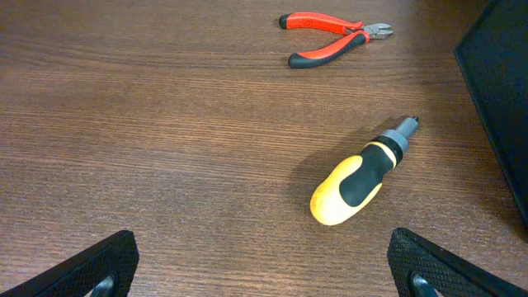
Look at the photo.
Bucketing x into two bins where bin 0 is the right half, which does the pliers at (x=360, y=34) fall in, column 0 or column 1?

column 0

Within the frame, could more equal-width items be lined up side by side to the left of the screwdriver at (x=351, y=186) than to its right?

yes

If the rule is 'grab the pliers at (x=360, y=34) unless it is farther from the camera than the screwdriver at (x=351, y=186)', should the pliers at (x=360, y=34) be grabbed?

no

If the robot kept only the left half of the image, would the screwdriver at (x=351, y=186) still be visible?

no

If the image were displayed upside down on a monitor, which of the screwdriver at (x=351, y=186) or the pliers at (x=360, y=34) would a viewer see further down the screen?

the pliers

